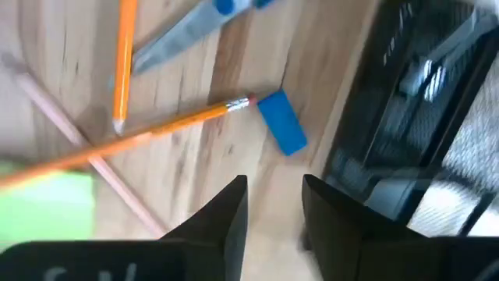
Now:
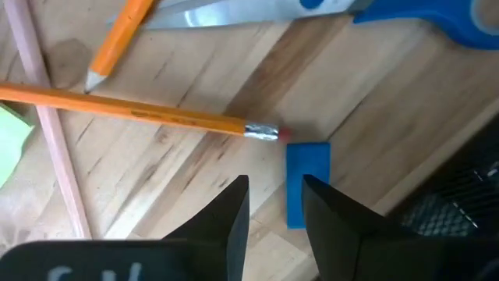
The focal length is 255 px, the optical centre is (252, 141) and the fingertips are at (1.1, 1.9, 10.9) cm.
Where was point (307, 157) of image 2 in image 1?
[273, 106]
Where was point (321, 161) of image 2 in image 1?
[284, 104]
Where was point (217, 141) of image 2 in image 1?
[213, 123]
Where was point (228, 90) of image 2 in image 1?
[203, 89]
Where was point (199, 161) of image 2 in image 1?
[208, 143]
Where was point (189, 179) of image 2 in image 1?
[207, 158]
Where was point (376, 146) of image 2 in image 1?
[313, 76]
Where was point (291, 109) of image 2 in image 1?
[248, 80]
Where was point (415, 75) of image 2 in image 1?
[313, 20]
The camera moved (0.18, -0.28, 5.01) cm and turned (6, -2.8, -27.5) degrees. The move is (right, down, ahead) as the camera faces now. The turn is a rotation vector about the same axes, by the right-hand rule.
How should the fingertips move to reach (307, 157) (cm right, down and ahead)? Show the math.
Same point in image 1: (273, 106)
Lens distortion: small
With the camera's turn undone = (273, 106) rotated by (-6, 2.8, 27.5) degrees = (293, 148)
Parallax in x = 293 - 307 = -14 px
Pixels from centre = 293 - 252 = 41 px
Depth = (focal length * move right - pixels from centre * move ahead) / parallax = (255 * 0.18 - 41 * 5.01) / (-14) = (45.9 - 205.41) / (-14) = -159.51 / (-14) = 11.4 cm
Right of the camera = (x - centre x) * depth / focal length = (307 - 252) * 11.4 / 255 = 2.5 cm
Down from the camera = (y - centre y) * depth / focal length = (157 - 141) * 11.4 / 255 = 0.7 cm
Offset = (right, down, depth) - fingertips = (2.5, 0.7, 11.4) - (1.1, 1.9, 10.9) = (1.4, -1.2, 0.5) cm
Is that point where the fingertips would close? maybe
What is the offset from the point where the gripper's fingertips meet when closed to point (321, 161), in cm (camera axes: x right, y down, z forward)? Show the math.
Same point in image 1: (284, 104)
Lens distortion: small
With the camera's turn undone = (284, 104) rotated by (-6, 2.8, 27.5) degrees = (303, 152)
Parallax in x = 303 - 321 = -18 px
Pixels from centre = 303 - 252 = 51 px
Depth = (focal length * move right - pixels from centre * move ahead) / parallax = (255 * 0.18 - 51 * 5.01) / (-18) = (45.9 - 255.51) / (-18) = -209.61 / (-18) = 11.6 cm
Right of the camera = (x - centre x) * depth / focal length = (321 - 252) * 11.6 / 255 = 3.1 cm
Down from the camera = (y - centre y) * depth / focal length = (161 - 141) * 11.6 / 255 = 0.9 cm
Offset = (right, down, depth) - fingertips = (3.1, 0.9, 11.6) - (1.1, 1.9, 10.9) = (2.0, -1.0, 0.7) cm
Is that point where the fingertips would close? maybe
